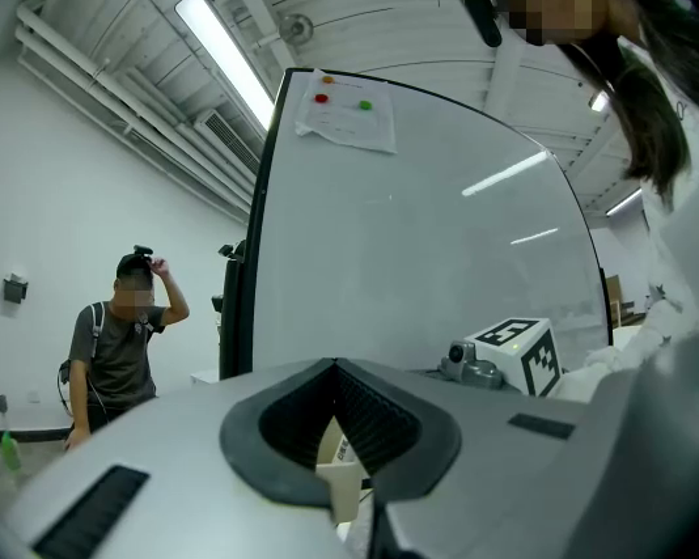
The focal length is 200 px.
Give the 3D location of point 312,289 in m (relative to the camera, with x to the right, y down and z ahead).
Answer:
(-0.053, 0.015, 0.278)

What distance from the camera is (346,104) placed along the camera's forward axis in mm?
380

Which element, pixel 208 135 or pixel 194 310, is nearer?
pixel 208 135

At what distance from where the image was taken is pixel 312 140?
33.3 centimetres

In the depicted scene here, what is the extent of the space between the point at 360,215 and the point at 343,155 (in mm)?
139

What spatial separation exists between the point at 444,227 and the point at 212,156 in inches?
73.56

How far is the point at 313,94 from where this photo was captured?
365 millimetres

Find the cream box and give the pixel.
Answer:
(343,473)

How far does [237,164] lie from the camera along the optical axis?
154.3 centimetres

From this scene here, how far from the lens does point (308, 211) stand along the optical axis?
30.0 cm

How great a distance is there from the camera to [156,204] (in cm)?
116.9

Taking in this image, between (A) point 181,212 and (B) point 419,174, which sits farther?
(A) point 181,212

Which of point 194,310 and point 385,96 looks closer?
point 385,96

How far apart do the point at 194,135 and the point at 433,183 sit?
174.8 cm

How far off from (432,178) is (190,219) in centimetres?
214.0

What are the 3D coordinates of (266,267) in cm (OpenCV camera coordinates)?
(-11.8, -1.6, 26.6)

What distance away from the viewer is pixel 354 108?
380mm

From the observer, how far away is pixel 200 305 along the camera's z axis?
5.891 feet
